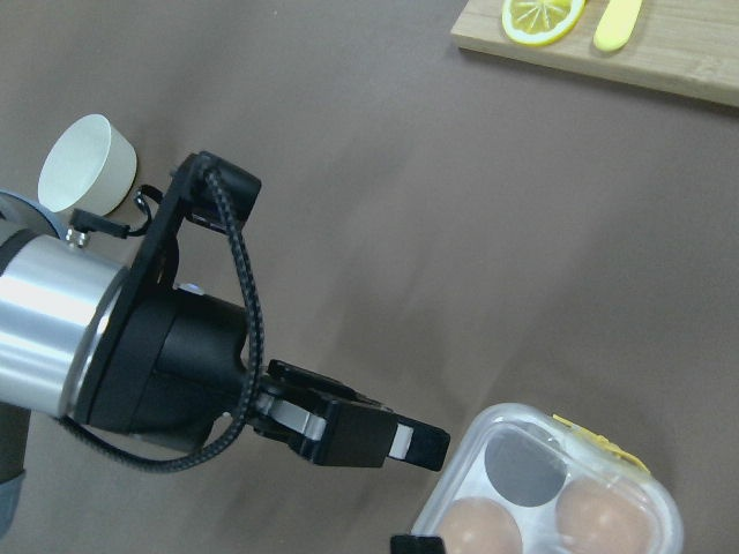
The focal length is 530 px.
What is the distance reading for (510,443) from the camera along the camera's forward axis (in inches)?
11.18

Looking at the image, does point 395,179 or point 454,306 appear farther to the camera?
point 395,179

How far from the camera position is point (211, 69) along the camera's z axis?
590 millimetres

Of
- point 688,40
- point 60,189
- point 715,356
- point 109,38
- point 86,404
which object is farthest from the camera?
point 109,38

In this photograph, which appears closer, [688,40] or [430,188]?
[688,40]

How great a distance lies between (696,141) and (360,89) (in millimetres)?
266

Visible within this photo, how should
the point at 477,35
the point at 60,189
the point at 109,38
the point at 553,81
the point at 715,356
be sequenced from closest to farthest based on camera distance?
the point at 715,356
the point at 553,81
the point at 477,35
the point at 60,189
the point at 109,38

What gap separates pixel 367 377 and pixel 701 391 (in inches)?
7.84

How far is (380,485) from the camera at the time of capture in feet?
1.125

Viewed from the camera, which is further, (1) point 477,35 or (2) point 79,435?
(1) point 477,35

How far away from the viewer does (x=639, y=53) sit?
335mm

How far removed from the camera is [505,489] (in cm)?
27.8

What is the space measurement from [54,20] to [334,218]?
0.736m

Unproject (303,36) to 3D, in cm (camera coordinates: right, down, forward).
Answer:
(-6.8, -23.8, 53.2)

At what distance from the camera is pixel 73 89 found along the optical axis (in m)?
0.740

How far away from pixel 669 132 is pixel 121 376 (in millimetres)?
332

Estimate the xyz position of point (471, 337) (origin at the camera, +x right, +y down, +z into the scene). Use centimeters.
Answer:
(6.5, 4.0, 34.6)

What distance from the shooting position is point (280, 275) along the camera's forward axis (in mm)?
444

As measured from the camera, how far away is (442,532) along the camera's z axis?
0.258 m

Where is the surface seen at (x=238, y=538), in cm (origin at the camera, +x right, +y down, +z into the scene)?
(-9.4, 18.8, 38.1)

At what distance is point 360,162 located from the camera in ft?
1.446

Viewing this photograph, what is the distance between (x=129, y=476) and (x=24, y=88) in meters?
0.678

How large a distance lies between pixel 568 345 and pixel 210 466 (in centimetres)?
28.1
